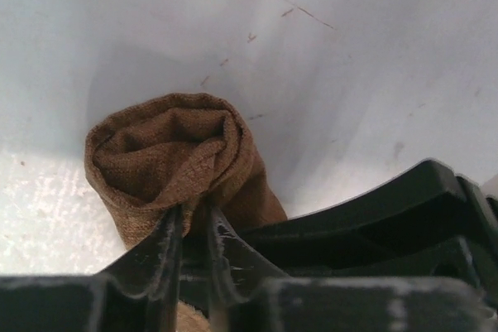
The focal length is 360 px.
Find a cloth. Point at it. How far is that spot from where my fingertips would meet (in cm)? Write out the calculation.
Where the fingertips would meet: at (195, 213), depth ≈ 14.9 cm
Cloth: at (172, 155), depth ≈ 13.9 cm
Ahead = object depth - fingertip depth = 13.9 - 14.9 = -1.0 cm
Right of the fingertips ≈ -0.9 cm
Down from the fingertips ≈ -2.4 cm
Distance = √(ahead² + right² + down²) = √((-1.0)² + (-0.9)² + (-2.4)²) = 2.8 cm
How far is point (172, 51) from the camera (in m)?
0.139
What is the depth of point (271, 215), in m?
0.179
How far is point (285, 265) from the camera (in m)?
0.154
